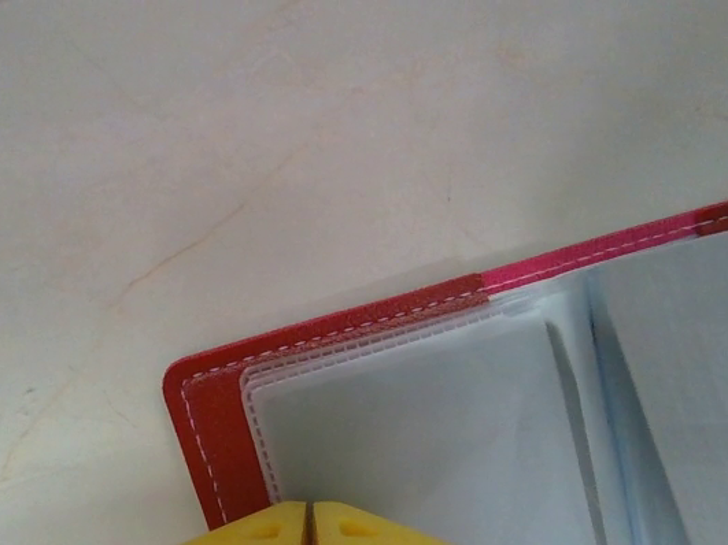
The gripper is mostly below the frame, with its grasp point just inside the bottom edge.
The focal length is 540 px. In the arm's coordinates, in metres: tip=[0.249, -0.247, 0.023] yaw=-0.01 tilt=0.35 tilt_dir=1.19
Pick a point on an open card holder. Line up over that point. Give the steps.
Open card holder: at (410, 425)
Spot straight below the gripper: (306, 514)
Gap right in the image ≈ 0.019 m
Gap up in the image ≈ 0.016 m
Image right, in the arm's axes = (cos(yaw), sin(yaw)) = (cos(-0.01), sin(-0.01)) = (1.000, -0.010)
Image up, in the arm's axes = (-sin(yaw), cos(yaw)) = (0.010, 1.000)
Move = gap right · image right + gap up · image up = 0.019 · (1.000, -0.010) + 0.016 · (0.010, 1.000) = (0.019, 0.016) m
New position = tip + move = (0.249, -0.247) + (0.019, 0.016) = (0.268, -0.231) m
Distance to move = √(0.019² + 0.016²) = 0.025 m
Lined up already (within 0.02 m)? 0.025 ≥ 0.02, so no
